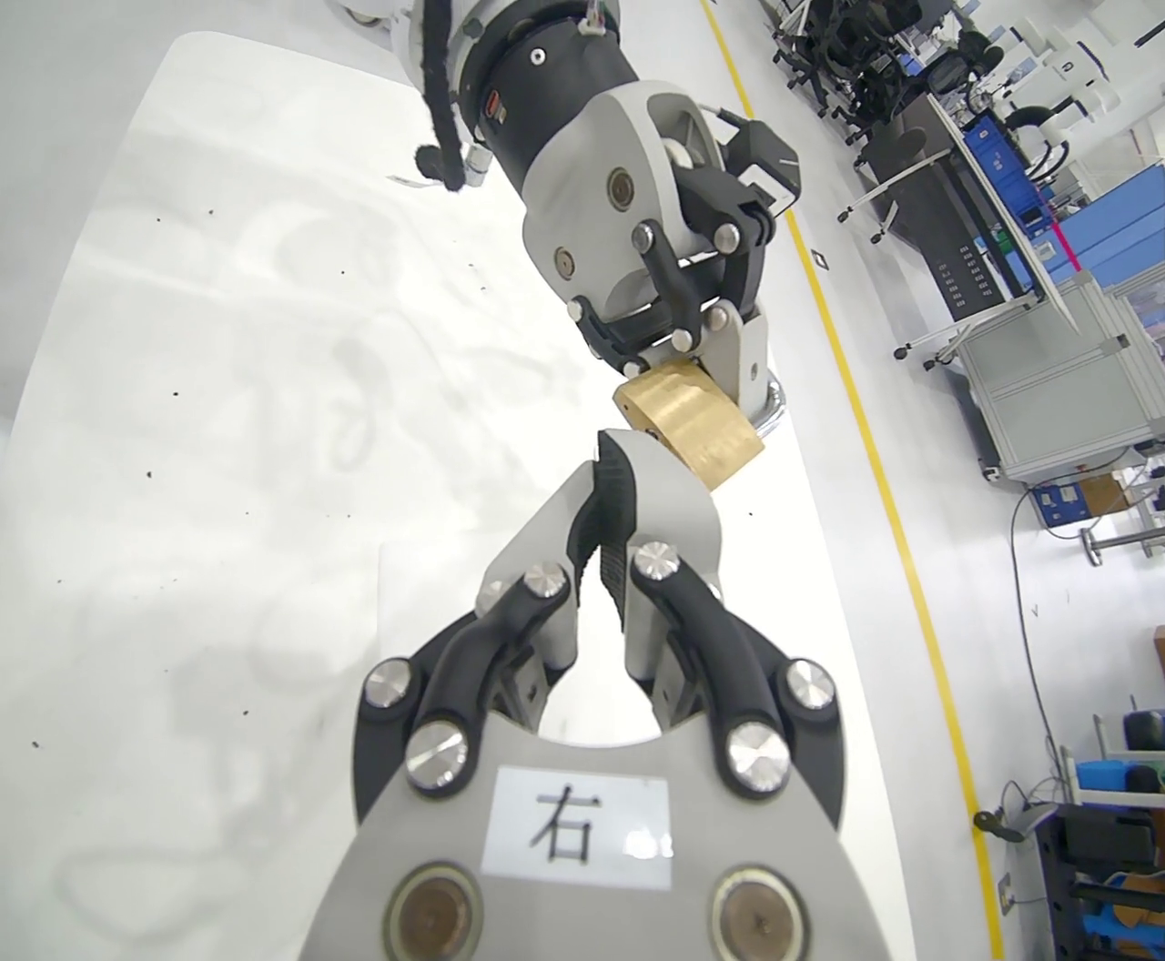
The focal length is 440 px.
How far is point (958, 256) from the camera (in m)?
2.422
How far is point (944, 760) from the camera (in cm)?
149.2
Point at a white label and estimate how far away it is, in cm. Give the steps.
Location: (556, 825)
Endpoints: (490, 821), (671, 836)
Apparent size = √((671 - 490)² + (836 - 821)²) = 182 px
Real size ≈ 2.3 cm
Depth = focal length × real size / apparent size = 440 × 2.3 / 182 = 5.6 cm
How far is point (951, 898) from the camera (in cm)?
126.6
